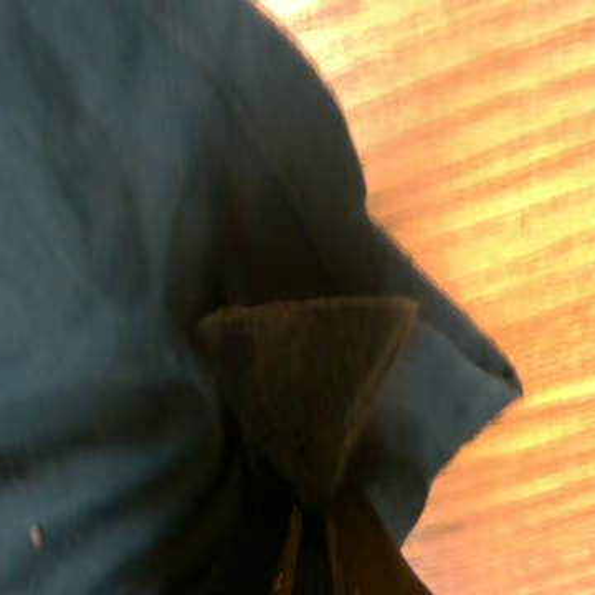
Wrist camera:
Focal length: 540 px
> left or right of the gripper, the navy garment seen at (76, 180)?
left
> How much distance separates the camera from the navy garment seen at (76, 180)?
about 13.7 cm
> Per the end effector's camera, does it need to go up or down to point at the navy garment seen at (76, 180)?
up
